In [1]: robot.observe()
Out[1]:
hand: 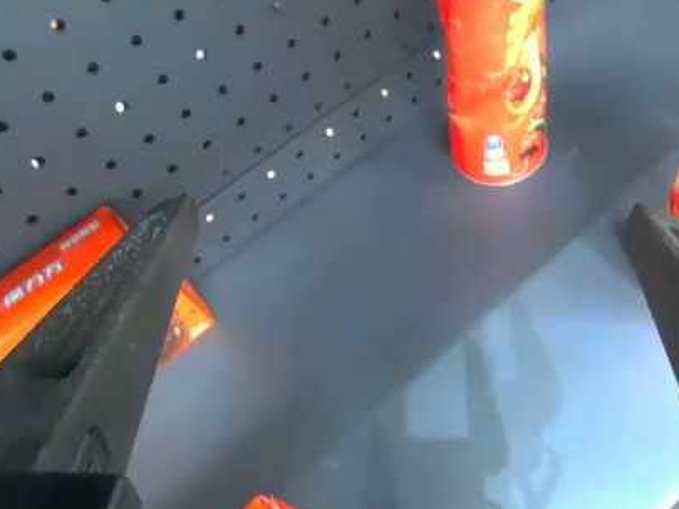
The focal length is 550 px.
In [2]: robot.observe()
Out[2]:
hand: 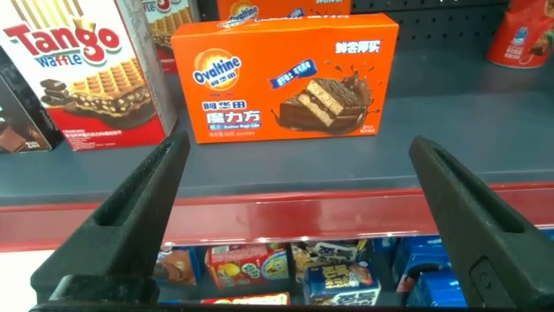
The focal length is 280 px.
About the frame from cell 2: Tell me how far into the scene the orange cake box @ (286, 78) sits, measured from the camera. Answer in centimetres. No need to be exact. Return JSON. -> {"estimate_cm": 23}
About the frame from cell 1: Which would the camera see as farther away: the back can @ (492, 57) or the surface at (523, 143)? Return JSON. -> {"estimate": "surface at (523, 143)"}
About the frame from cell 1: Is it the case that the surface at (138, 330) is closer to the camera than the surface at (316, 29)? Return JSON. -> {"estimate": true}
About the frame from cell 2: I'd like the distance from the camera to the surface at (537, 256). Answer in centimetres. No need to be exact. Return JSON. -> {"estimate_cm": 7}
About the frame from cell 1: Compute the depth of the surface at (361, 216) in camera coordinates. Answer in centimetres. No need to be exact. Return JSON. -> {"estimate_cm": 38}
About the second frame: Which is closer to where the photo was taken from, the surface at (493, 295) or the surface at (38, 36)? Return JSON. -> {"estimate": "surface at (493, 295)"}
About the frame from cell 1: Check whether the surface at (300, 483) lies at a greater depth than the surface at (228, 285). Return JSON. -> {"estimate": false}
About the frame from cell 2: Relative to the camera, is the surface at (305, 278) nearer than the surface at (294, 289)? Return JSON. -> {"estimate": true}
